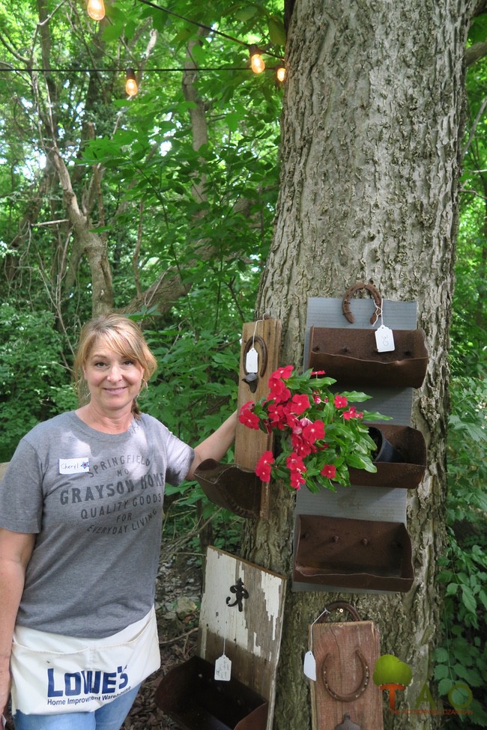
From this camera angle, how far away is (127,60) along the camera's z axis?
7984 mm

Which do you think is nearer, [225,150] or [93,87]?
[225,150]

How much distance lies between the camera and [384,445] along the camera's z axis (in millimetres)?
1518

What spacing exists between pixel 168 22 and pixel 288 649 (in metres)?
3.30

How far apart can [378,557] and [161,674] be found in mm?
1706

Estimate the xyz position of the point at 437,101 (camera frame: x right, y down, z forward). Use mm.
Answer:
(623, -849, 1704)

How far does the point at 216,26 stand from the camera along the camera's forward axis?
18.9ft

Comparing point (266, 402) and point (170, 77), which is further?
point (170, 77)

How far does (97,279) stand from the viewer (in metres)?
5.68

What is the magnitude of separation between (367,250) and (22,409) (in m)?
7.42

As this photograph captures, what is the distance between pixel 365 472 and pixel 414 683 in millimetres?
812

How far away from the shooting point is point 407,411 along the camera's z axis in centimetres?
166

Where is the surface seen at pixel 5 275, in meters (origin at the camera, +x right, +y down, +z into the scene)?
(-4.13, -1.56, 9.18)

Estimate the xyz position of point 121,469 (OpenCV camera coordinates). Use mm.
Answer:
(-368, 315, 1600)

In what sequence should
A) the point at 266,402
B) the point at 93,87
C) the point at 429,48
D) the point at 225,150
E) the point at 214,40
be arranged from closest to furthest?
the point at 266,402, the point at 429,48, the point at 225,150, the point at 214,40, the point at 93,87

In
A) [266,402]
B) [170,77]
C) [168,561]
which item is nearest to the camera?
[266,402]

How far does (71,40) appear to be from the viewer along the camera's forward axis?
8516 millimetres

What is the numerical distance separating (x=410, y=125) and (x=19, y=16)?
27.0 feet

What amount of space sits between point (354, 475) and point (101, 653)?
0.89 metres

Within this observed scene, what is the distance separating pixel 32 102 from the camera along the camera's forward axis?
8453mm

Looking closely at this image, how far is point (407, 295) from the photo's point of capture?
1.69m

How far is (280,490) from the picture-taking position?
173cm

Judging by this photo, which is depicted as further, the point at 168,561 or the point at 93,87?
the point at 93,87
